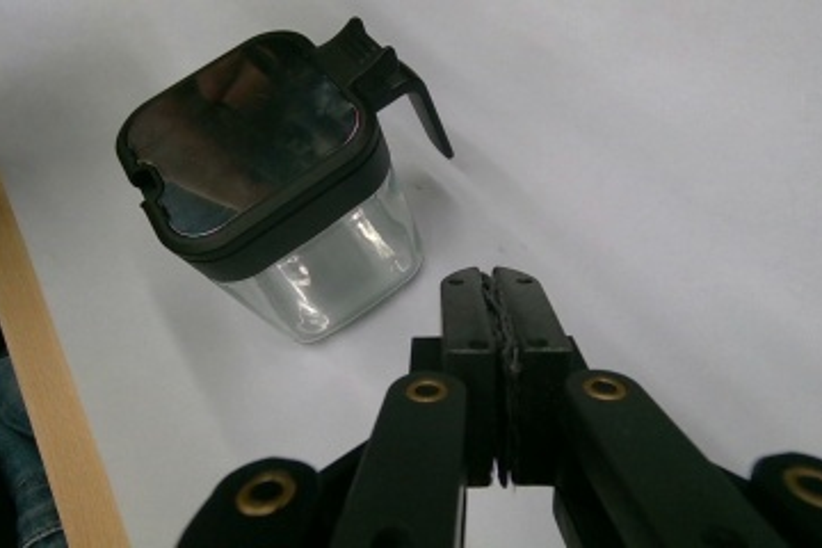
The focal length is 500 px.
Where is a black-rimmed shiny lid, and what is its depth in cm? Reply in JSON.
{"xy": [252, 151], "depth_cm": 14.7}
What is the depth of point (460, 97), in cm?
26.2
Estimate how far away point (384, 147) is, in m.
0.153
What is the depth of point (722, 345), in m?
0.187
